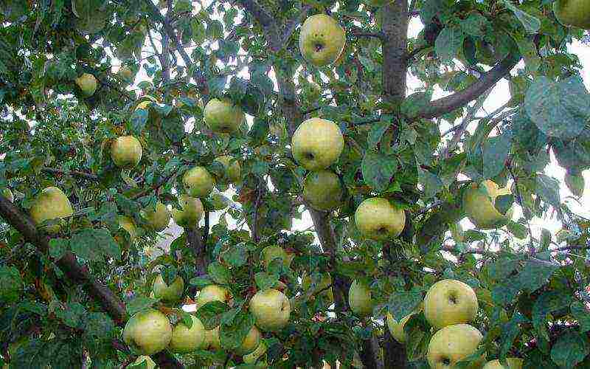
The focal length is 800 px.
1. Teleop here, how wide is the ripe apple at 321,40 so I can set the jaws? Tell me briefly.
Roughly 7.1 cm.
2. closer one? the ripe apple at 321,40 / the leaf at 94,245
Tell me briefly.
The leaf, I think.
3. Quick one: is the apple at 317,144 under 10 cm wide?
Yes.
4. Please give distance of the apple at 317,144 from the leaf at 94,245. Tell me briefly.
Close to 34.2 cm.
